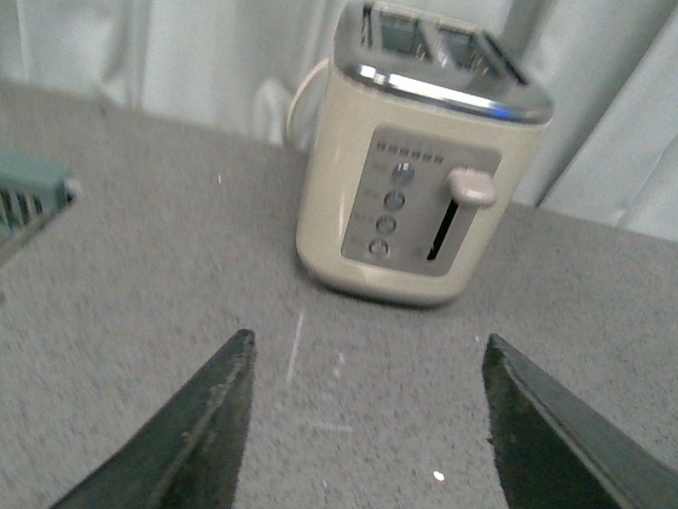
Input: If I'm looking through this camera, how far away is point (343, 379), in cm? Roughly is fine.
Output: 34cm
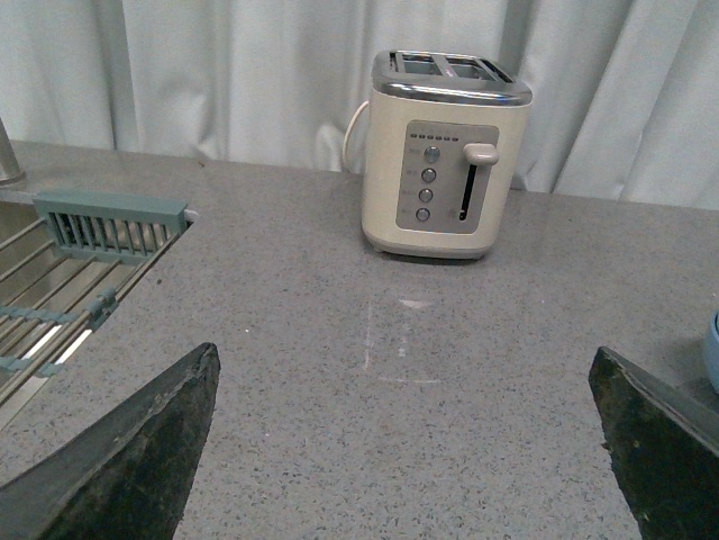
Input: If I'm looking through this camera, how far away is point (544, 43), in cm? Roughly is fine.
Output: 57cm
